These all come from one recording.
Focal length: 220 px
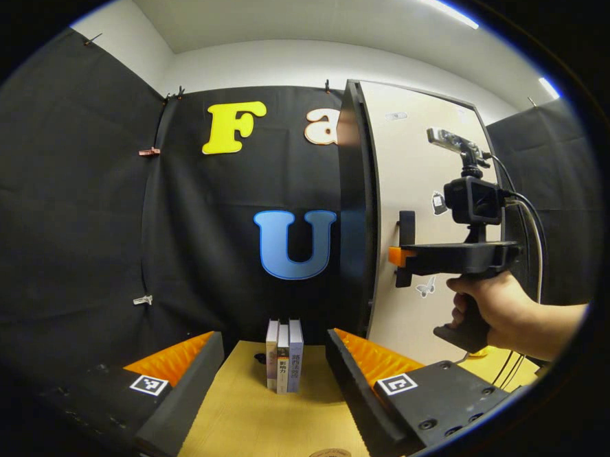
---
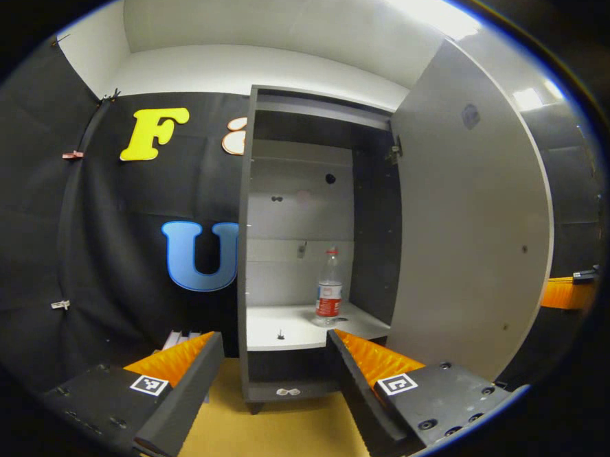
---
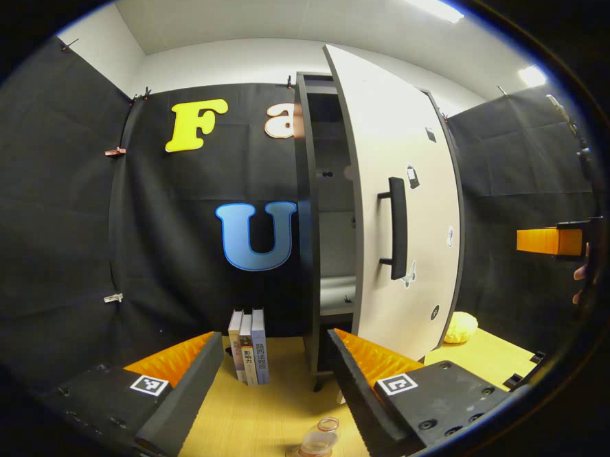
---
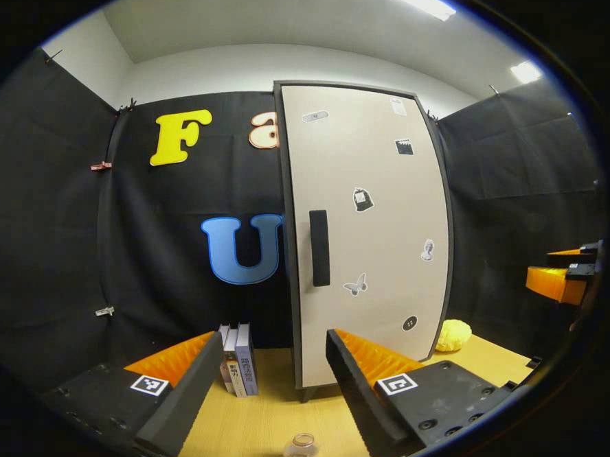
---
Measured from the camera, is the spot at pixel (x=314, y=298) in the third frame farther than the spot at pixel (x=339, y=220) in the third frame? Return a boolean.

False

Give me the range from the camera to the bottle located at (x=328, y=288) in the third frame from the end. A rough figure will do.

526 millimeters.

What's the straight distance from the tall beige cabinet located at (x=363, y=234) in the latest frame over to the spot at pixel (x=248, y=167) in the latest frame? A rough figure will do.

641 millimeters.

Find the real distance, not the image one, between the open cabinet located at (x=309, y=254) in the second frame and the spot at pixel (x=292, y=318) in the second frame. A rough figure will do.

246 millimeters.

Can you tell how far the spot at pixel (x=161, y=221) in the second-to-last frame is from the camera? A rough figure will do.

770 millimeters.

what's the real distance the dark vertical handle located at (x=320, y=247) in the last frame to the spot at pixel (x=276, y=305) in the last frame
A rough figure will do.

588 millimeters.

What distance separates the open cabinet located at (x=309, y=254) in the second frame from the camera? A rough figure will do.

717 millimeters.

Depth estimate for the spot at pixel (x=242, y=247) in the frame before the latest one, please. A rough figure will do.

839 millimeters.

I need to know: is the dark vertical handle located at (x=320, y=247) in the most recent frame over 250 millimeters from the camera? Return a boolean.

True

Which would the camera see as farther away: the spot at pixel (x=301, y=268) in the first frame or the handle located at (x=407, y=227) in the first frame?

The spot at pixel (x=301, y=268) in the first frame.

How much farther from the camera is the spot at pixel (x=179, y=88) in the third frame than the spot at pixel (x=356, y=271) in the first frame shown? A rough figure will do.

303 millimeters.

